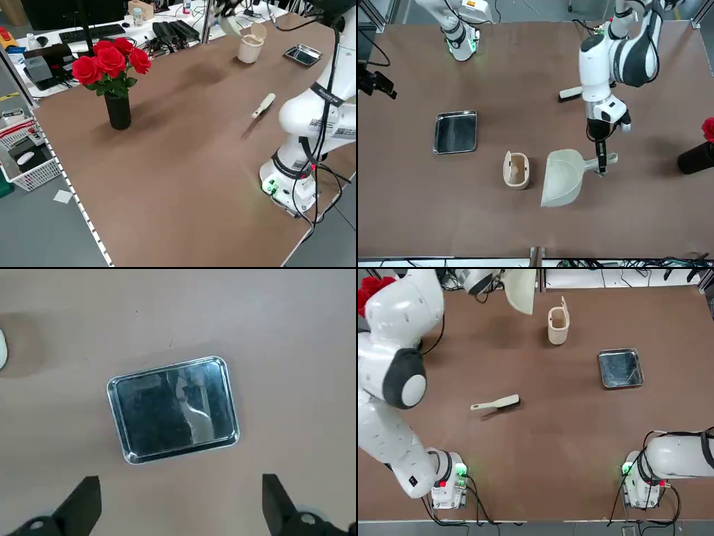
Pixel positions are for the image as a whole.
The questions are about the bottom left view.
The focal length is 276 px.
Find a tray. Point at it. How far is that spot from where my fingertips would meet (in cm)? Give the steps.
Where the fingertips would meet: at (183, 476), depth ≈ 15.6 cm
Tray: at (173, 408), depth ≈ 61.1 cm
Forward = object depth - fingertip depth = 61.1 - 15.6 = 45.5 cm
Right of the fingertips ≈ -4.8 cm
Down from the fingertips ≈ 0.8 cm
Distance = sqrt(forward^2 + right^2 + down^2) = sqrt(45.5^2 + (-4.8)^2 + 0.8^2) = 45.8 cm
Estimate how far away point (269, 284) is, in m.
0.588
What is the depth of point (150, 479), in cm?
64.1
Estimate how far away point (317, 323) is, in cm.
59.7
